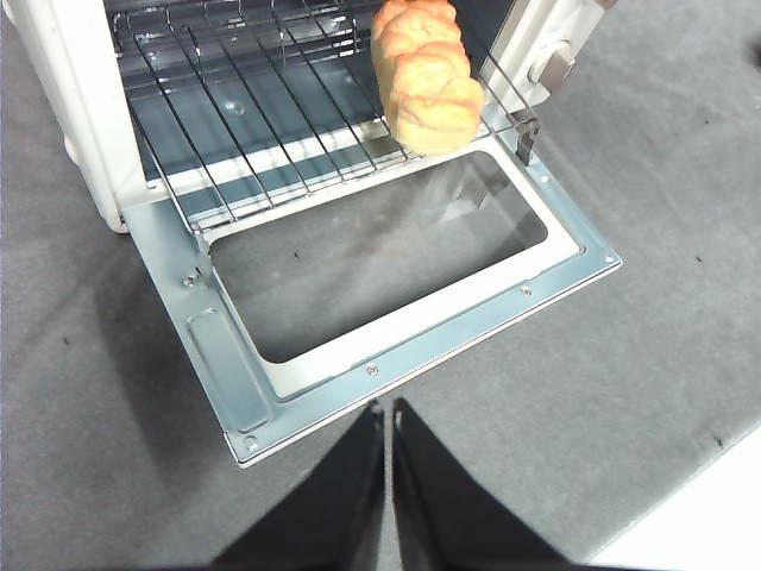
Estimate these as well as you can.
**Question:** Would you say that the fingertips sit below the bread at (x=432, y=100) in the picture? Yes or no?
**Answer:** yes

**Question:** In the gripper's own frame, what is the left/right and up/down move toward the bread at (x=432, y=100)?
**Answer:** 0.9 in right, 2.5 in up

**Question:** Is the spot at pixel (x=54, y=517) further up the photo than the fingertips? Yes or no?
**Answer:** no

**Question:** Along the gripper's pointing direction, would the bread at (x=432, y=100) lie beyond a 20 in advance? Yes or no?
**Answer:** no

